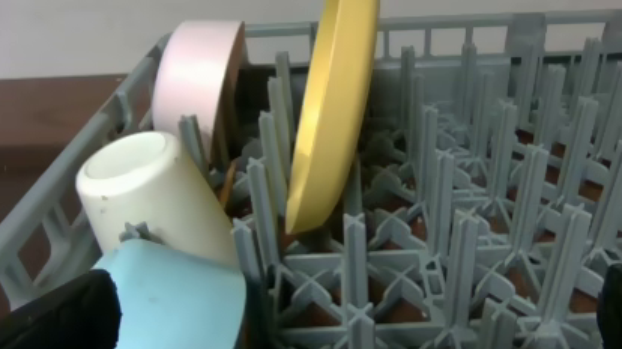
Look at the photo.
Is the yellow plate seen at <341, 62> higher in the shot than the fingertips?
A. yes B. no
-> A. yes
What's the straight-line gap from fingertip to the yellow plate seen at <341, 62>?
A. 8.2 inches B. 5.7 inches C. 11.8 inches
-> B. 5.7 inches
